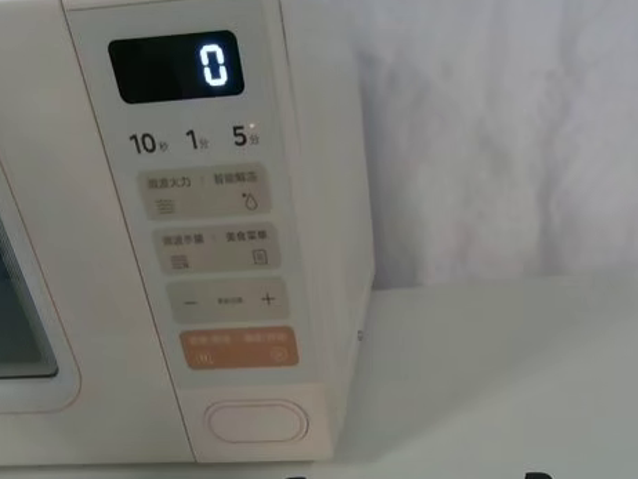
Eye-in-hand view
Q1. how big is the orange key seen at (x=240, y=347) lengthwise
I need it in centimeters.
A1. close to 5.7 centimeters

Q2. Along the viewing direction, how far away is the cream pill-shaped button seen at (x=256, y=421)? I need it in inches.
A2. About 11.5 inches.

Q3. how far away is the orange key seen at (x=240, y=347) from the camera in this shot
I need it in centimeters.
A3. Maybe 27.1 centimeters.

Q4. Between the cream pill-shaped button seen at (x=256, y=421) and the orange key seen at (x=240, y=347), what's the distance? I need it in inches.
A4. Straight line: 1.8 inches.

